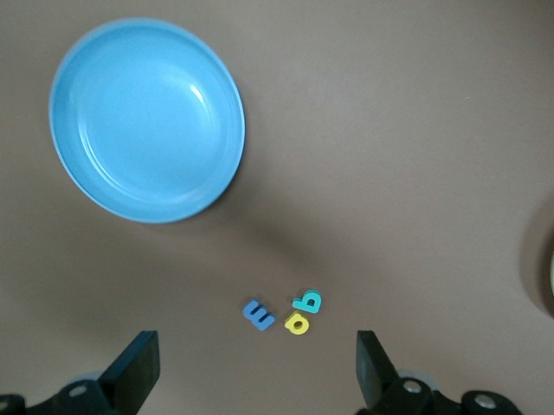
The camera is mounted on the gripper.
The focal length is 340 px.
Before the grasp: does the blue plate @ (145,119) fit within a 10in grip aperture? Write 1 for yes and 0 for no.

1

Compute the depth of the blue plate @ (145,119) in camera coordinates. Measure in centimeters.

The z-distance from the camera to the blue plate @ (145,119) is 35.3cm.

